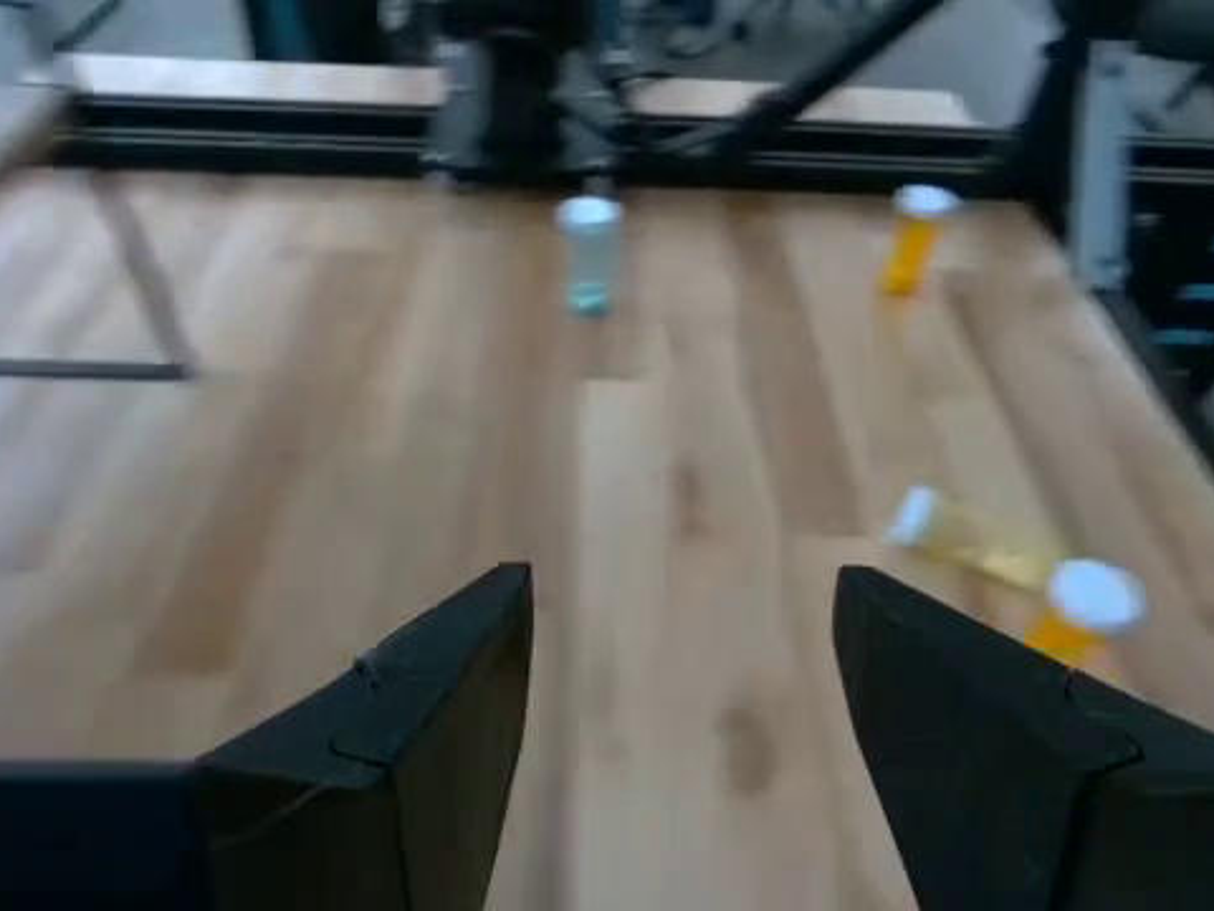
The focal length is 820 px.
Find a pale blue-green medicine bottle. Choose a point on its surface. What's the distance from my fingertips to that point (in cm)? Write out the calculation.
Where the fingertips would meet: at (701, 605), depth ≈ 11.0 cm
Pale blue-green medicine bottle: at (588, 213), depth ≈ 43.5 cm
Forward = object depth - fingertip depth = 43.5 - 11.0 = 32.5 cm
Right of the fingertips ≈ -3.0 cm
Down from the fingertips ≈ -15.1 cm
Distance = √(forward² + right² + down²) = √(32.5² + (-3.0)² + (-15.1)²) = 36.0 cm
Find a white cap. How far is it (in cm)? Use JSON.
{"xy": [1093, 593], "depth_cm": 28.1}
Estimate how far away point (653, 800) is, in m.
0.291
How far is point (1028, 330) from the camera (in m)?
0.486
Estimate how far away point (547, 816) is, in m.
0.286
